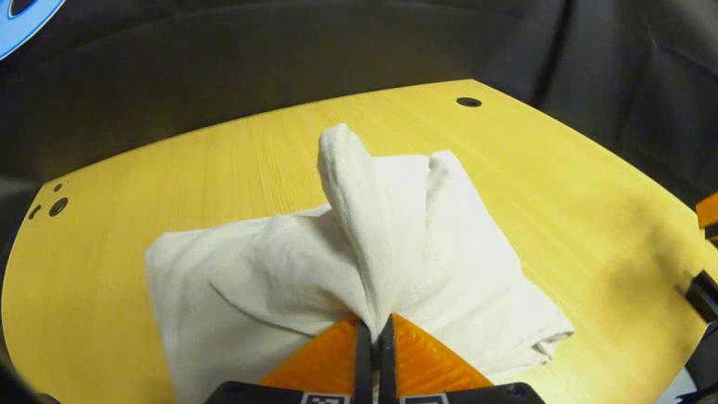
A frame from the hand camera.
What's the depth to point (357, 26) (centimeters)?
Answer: 42.6 centimeters
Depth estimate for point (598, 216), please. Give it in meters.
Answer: 0.272 meters
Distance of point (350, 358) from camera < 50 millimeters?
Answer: no
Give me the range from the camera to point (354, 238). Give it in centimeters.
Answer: 14.5 centimeters
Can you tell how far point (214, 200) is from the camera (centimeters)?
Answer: 35.7 centimeters
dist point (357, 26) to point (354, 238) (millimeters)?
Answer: 459 millimeters
